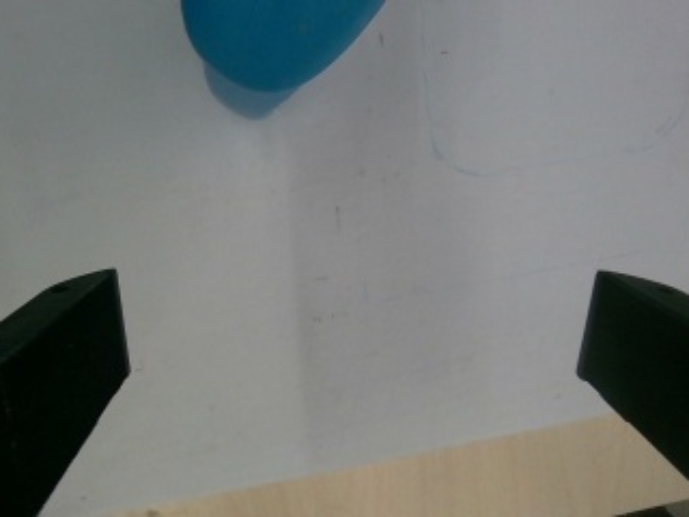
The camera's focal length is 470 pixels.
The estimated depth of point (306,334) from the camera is 12 inches.
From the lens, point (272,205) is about 11 inches away.
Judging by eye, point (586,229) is 13 inches from the camera.
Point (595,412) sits 14 inches from the camera.
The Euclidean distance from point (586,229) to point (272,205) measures 8 inches.
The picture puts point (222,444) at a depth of 12 inches.
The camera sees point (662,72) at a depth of 12 inches.
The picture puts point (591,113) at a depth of 12 inches.
